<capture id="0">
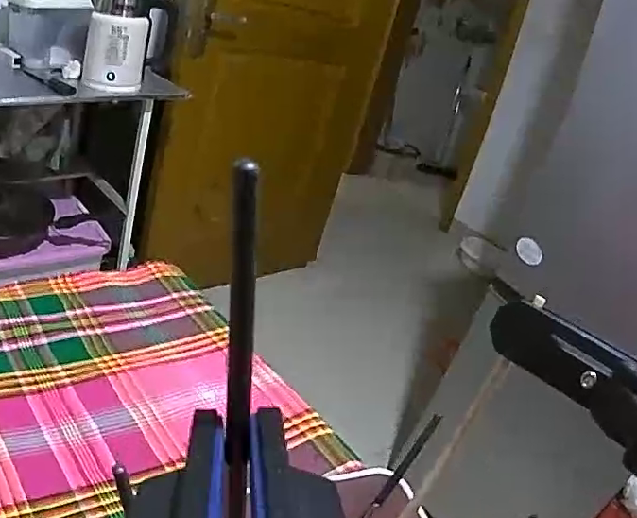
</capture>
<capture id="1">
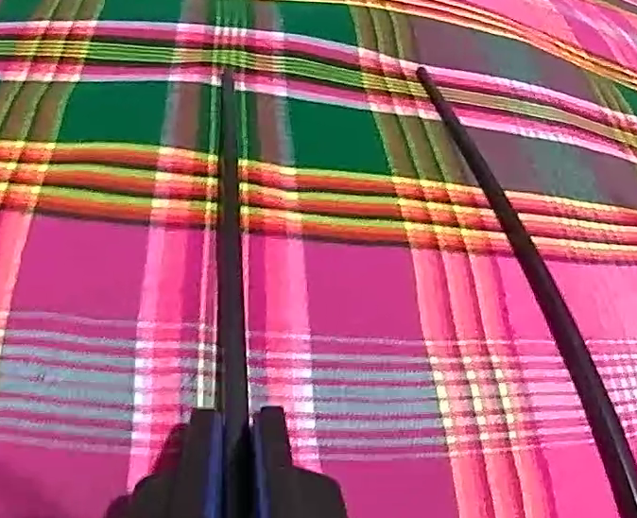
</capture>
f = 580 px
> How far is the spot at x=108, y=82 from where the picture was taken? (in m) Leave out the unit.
0.19
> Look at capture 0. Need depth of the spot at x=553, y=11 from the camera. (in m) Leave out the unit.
2.49
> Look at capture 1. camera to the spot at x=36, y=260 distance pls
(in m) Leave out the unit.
0.14
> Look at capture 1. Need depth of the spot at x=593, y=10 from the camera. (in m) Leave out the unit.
0.40
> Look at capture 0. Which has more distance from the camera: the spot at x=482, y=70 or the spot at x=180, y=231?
spot at x=482, y=70
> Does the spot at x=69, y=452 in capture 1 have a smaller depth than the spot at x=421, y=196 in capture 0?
Yep
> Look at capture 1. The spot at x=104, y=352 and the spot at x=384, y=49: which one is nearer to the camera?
spot at x=104, y=352
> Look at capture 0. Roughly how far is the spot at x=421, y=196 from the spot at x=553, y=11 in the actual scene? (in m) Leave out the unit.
1.48
